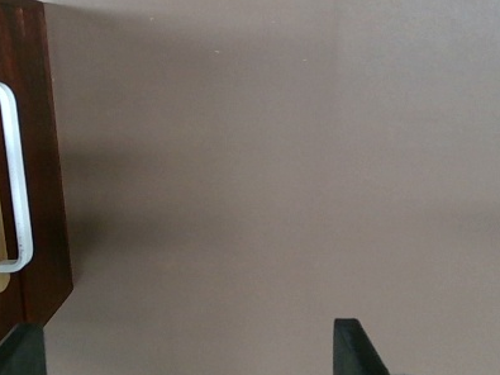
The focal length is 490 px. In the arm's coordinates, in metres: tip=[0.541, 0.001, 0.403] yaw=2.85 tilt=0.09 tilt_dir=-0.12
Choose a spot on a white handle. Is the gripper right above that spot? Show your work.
White handle: at (4, 93)
Spot straight below the gripper: (240, 130)
Offset right in the image ≈ -0.191 m
Offset up in the image ≈ 0.053 m
Image right, in the arm's axes = (cos(yaw), sin(yaw)) = (cos(2.85), sin(2.85)) = (-0.958, 0.287)
Image up, in the arm's axes = (-sin(yaw), cos(yaw)) = (-0.287, -0.958)
Move = offset right × image right + offset up × image up = -0.191 × (-0.958, 0.287) + 0.053 × (-0.287, -0.958) = (0.168, -0.106) m
Target = tip + move = (0.541, 0.001) + (0.168, -0.106) = (0.709, -0.105) m
Distance to move = √(0.168² + (-0.106)²) = 0.199 m
Lined up (within 0.02 m)? 0.199 ≥ 0.02, so no
